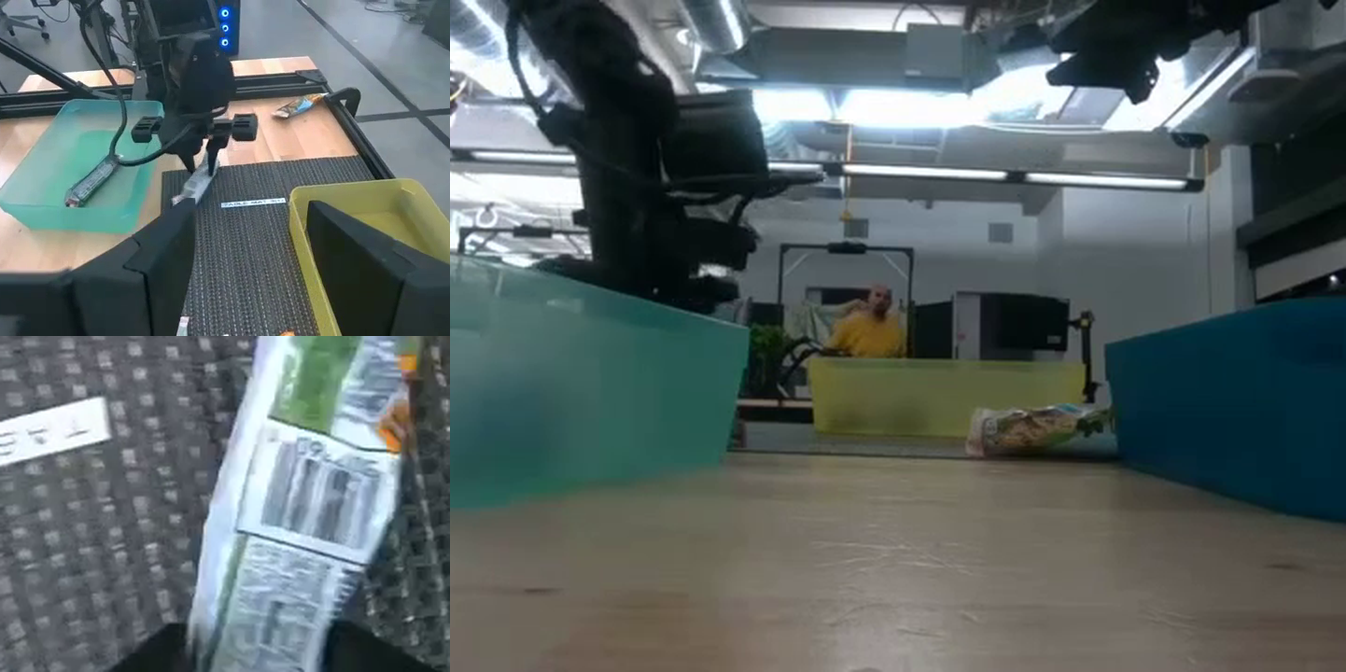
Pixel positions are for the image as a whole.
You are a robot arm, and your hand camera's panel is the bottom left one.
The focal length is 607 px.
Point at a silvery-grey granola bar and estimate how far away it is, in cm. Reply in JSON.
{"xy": [299, 560], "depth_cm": 9.5}
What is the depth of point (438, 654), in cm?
12.6
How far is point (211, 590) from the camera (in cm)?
9.7
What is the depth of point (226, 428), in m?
0.13
